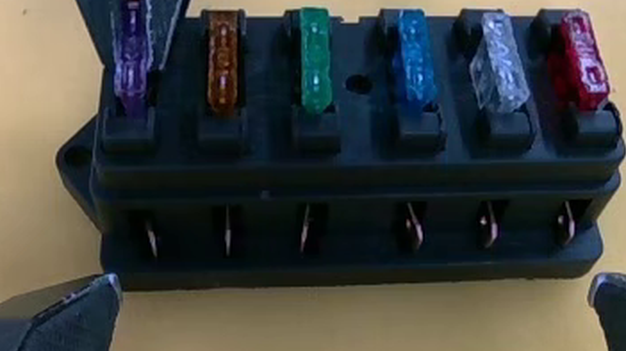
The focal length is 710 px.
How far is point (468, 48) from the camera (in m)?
0.129
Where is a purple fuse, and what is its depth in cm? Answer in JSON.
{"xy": [131, 79], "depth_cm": 11.3}
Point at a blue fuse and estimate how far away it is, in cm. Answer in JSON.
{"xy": [416, 75], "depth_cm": 11.9}
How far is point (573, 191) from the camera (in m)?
0.124
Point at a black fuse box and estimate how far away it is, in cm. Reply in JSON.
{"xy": [273, 195], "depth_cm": 12.1}
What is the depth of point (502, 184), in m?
0.123
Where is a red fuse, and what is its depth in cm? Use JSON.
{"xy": [578, 73], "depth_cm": 12.0}
